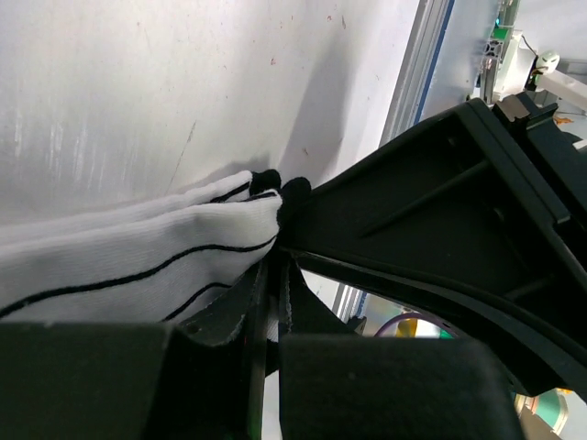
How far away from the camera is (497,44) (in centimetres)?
67.7

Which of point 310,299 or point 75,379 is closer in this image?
point 75,379

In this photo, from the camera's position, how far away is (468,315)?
0.136m

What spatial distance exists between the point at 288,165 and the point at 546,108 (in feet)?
0.306

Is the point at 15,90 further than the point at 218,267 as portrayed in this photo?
No

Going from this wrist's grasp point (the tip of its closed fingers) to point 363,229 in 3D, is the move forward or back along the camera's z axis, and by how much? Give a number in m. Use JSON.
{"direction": "back", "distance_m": 0.022}

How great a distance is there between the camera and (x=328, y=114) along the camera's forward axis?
174mm

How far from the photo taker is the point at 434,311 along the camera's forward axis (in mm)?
141

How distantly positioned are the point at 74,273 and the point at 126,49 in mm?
49

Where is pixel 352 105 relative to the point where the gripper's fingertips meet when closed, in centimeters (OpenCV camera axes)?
(3.9, -8.2, 4.7)

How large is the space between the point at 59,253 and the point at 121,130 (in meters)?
0.030

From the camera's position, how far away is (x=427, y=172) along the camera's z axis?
0.129 m

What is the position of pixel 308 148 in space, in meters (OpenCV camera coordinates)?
(0.008, -0.034, 0.166)

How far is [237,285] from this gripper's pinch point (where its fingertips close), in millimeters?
43

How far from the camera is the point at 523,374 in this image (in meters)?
0.139

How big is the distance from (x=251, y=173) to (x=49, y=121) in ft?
0.225

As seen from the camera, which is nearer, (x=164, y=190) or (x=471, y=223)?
(x=164, y=190)

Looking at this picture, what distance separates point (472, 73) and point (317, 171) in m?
0.573

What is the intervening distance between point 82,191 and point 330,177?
0.142 meters

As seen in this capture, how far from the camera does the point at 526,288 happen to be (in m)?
0.107

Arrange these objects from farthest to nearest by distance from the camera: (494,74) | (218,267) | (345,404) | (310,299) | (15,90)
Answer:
1. (494,74)
2. (218,267)
3. (310,299)
4. (15,90)
5. (345,404)

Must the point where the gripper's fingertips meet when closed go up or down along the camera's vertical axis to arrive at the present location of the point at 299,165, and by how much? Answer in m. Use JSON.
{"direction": "up", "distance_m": 0.043}

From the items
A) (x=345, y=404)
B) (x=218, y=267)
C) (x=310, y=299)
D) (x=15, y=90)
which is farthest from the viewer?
(x=218, y=267)

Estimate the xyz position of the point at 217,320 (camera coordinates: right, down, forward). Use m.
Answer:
(-0.017, 0.022, 0.081)

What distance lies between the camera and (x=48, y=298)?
0.074m

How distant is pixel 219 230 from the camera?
110 millimetres

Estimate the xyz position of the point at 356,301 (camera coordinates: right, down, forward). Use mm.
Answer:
(62, 77, 349)
